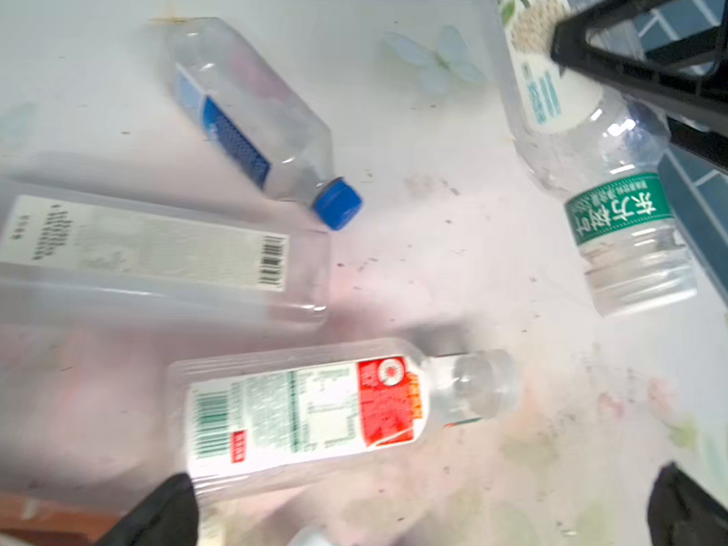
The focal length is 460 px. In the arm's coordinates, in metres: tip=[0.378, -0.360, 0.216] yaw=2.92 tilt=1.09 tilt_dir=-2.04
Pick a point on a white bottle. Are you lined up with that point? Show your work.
White bottle: at (235, 95)
Where the gripper would land, going straight down: (252, 522)
Gap right in the picture ≈ -0.061 m
Gap up in the picture ≈ 0.225 m
Picture right, in the arm's axes = (cos(yaw), sin(yaw)) = (cos(2.92), sin(2.92)) = (-0.976, 0.220)
Picture up, in the arm's axes = (-sin(yaw), cos(yaw)) = (-0.220, -0.976)
Move = gap right * picture right + gap up * picture up = -0.061 * (-0.976, 0.220) + 0.225 * (-0.220, -0.976) = (0.010, -0.233) m
Goal = tip + move = (0.378, -0.360) + (0.010, -0.233) = (0.388, -0.593) m
Length of the move = sqrt(0.010^2 + (-0.233)^2) = 0.233 m
Lined up (within 0.02 m)? 0.233 >= 0.02, so no
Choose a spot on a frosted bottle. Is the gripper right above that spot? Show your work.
Frosted bottle: at (24, 247)
Where the gripper would land, going straight down: (252, 522)
Gap right in the picture ≈ -0.128 m
Gap up in the picture ≈ 0.099 m
Picture right, in the arm's axes = (cos(yaw), sin(yaw)) = (cos(2.92), sin(2.92)) = (-0.976, 0.220)
Picture up, in the arm's axes = (-sin(yaw), cos(yaw)) = (-0.220, -0.976)
Move = gap right * picture right + gap up * picture up = -0.128 * (-0.976, 0.220) + 0.099 * (-0.220, -0.976) = (0.103, -0.125) m
Goal = tip + move = (0.378, -0.360) + (0.103, -0.125) = (0.481, -0.485) m
Length of the move = sqrt(0.103^2 + (-0.125)^2) = 0.162 m
Lined up (within 0.02 m)? 0.162 >= 0.02, so no
